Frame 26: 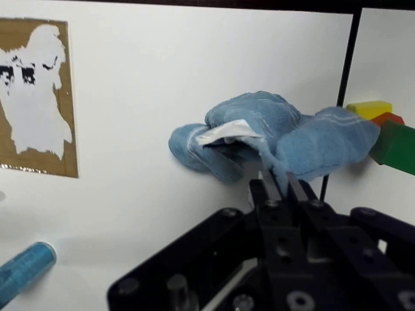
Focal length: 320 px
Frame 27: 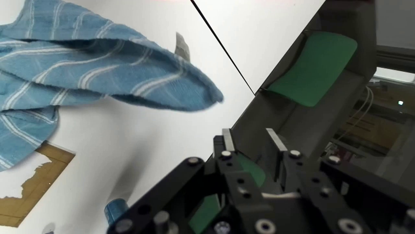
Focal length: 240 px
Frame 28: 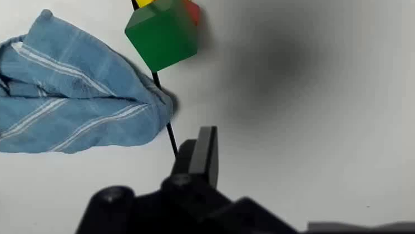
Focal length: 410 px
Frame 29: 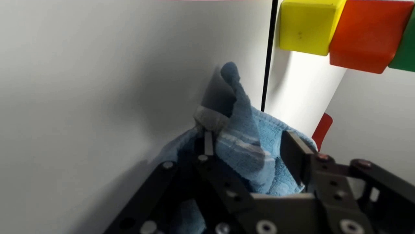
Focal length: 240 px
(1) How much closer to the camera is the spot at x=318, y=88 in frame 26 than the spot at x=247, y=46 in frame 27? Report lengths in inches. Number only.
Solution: 11.1
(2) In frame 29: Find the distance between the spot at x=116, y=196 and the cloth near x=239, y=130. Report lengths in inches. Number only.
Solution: 3.3
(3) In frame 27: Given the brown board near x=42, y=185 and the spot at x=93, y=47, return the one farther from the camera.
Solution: brown board near x=42, y=185
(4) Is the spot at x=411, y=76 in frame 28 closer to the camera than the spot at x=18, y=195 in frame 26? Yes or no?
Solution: yes
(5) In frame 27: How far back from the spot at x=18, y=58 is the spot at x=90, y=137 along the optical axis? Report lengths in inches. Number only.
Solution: 5.3
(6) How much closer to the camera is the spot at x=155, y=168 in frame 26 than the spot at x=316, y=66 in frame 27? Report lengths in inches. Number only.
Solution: 27.2
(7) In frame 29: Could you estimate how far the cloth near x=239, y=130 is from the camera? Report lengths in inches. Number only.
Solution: 6.0
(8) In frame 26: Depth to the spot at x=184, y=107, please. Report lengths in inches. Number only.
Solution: 21.7
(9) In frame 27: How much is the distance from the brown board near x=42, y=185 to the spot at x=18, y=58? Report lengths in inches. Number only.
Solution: 11.3
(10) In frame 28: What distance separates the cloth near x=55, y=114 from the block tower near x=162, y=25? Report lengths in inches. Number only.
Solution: 10.3
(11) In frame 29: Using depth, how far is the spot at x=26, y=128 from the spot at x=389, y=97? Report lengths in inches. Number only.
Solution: 71.5
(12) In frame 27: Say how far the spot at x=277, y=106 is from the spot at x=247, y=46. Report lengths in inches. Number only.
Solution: 44.2
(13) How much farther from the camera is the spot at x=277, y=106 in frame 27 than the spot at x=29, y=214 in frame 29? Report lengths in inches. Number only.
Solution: 67.5
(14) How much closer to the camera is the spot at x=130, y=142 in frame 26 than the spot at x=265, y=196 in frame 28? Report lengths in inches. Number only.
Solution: 5.3
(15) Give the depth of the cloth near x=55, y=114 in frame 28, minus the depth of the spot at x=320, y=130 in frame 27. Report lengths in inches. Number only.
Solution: -54.5
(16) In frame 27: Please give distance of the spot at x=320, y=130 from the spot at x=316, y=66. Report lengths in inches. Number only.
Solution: 32.6
